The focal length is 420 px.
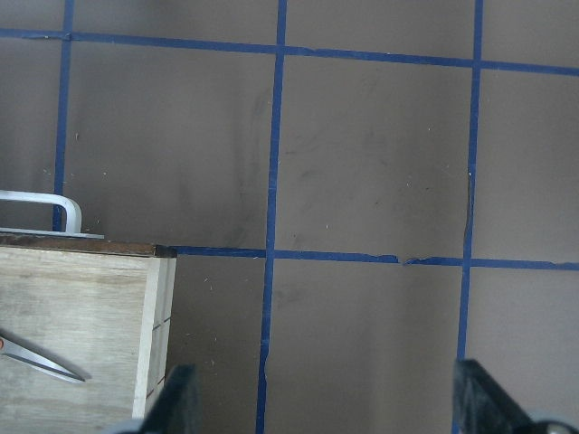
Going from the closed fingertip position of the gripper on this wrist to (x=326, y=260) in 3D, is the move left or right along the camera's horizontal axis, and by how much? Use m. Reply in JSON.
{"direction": "right", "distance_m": 0.030}

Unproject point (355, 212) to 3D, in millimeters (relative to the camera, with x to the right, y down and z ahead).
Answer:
(76, -8, 498)

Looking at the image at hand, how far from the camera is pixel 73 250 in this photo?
31.6cm

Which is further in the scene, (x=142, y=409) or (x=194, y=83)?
(x=194, y=83)

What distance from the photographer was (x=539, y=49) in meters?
0.506

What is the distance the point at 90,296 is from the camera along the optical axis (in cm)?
37.1

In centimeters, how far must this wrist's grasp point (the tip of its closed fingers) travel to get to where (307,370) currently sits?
36.1

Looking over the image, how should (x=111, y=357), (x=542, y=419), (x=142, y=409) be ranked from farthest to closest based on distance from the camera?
(x=542, y=419), (x=111, y=357), (x=142, y=409)

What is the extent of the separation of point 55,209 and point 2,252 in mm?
119

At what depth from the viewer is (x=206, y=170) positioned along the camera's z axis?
1.598 feet

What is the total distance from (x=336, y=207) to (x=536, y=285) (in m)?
0.266

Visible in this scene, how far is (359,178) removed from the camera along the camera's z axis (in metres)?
0.498

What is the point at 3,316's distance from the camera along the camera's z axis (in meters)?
0.365

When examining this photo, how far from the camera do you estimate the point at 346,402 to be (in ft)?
1.653

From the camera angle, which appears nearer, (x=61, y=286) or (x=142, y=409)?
(x=142, y=409)

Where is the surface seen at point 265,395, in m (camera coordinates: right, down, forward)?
(-0.030, 0.210, 0.498)

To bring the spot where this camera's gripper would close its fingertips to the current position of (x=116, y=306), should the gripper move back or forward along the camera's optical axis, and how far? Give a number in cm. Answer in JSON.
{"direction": "forward", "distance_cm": 21.1}

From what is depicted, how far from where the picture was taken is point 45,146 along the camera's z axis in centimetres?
47.6

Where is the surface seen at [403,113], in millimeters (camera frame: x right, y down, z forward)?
(133, -125, 498)

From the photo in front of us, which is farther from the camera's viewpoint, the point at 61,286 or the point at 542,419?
the point at 542,419

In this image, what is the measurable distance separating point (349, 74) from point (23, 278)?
39.7 centimetres

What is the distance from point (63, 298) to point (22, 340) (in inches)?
1.95

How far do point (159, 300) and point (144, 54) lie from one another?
0.968 feet

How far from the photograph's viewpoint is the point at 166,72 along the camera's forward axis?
1.579 ft

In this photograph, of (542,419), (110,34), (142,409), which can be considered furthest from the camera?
(542,419)

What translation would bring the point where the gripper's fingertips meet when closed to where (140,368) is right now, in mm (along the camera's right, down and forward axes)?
(-128, 58, 163)

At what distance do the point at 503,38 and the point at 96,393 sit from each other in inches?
22.85
